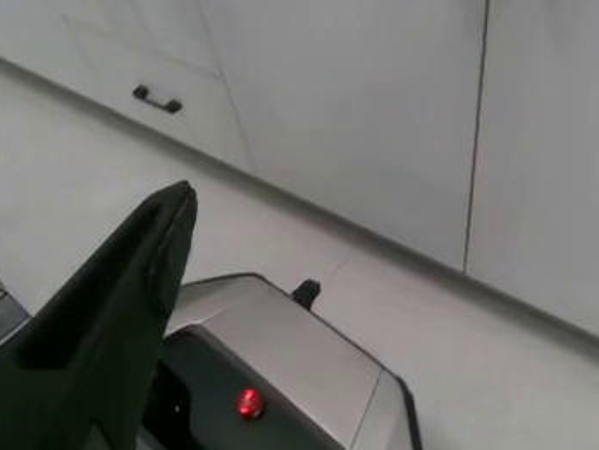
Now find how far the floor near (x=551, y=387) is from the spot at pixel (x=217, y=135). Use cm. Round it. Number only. 68
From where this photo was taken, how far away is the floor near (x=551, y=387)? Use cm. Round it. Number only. 73
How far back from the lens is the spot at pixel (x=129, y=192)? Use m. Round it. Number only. 1.17
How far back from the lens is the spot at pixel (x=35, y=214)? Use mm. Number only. 1213
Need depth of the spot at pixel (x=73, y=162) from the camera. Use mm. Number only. 1258
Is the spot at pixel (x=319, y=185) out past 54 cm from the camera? yep
